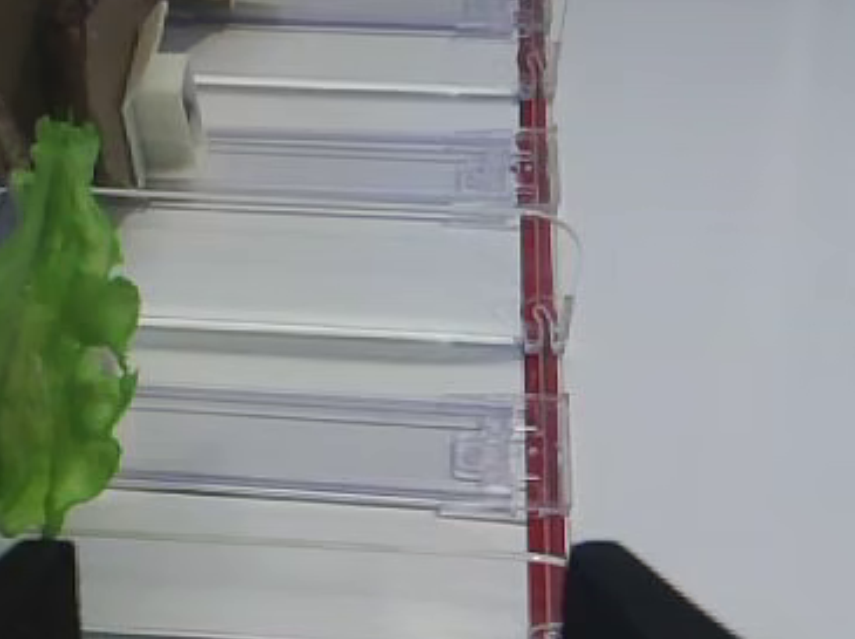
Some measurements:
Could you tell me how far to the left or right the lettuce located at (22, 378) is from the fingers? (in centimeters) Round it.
6 left
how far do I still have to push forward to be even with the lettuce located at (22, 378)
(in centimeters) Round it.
12
